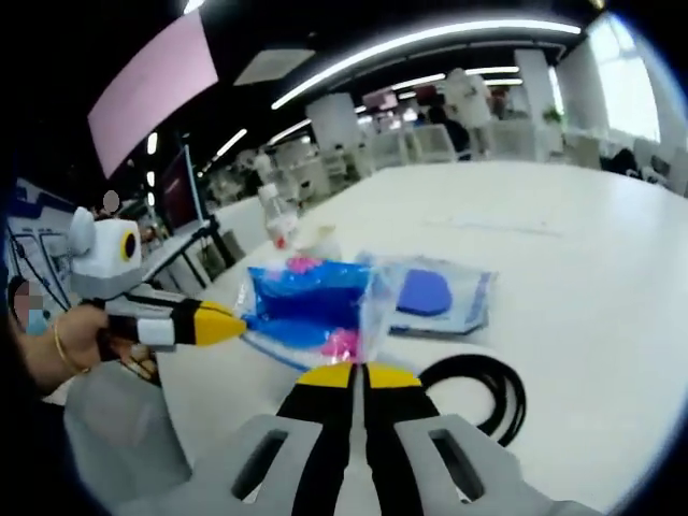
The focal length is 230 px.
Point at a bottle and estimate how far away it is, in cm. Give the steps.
Pixel: (281, 215)
Edges: (264, 218), (296, 211)
Span in the image = √((296 - 264)² + (218 - 211)²) = 33 px
Physical span ≈ 5.7 cm
Distance from the camera = focal length × physical span / span in the image = 230 × 5.7 / 33 = 39.7 cm
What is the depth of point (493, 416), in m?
0.127
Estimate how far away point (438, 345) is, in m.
0.217
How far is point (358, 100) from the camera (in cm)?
441.2
